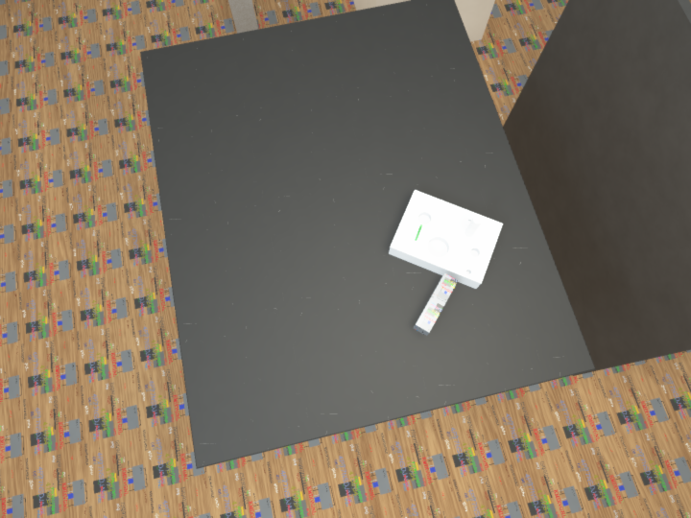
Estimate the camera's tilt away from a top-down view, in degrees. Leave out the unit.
18

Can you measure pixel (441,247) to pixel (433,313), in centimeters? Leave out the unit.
13

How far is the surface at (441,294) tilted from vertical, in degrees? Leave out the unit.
90

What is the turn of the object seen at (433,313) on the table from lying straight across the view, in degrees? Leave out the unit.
59

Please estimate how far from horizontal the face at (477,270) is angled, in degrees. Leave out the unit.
0

